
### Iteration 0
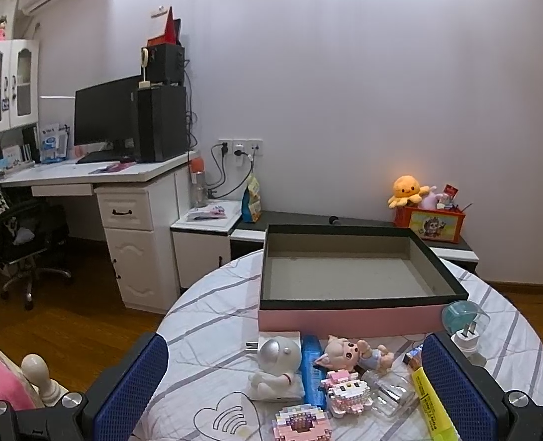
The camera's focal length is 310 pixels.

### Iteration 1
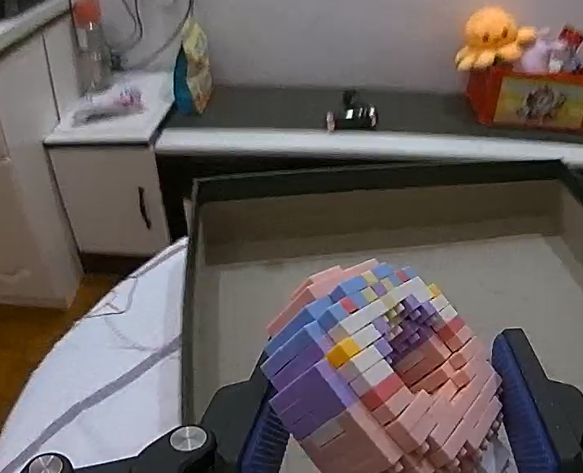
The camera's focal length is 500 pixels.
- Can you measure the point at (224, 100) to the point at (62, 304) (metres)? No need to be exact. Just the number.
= 0.7
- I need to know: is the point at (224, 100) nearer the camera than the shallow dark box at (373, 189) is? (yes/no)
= No.
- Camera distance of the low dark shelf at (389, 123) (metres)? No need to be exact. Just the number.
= 1.2
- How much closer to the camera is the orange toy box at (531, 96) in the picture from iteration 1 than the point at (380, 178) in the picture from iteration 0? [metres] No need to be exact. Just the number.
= 0.4
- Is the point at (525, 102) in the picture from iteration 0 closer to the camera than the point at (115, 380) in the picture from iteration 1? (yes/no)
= No.
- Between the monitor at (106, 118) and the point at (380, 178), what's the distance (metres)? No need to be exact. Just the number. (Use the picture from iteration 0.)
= 1.6
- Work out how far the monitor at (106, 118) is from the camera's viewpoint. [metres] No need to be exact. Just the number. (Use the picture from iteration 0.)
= 1.5
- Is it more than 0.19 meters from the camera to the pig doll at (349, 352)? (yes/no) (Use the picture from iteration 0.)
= Yes.
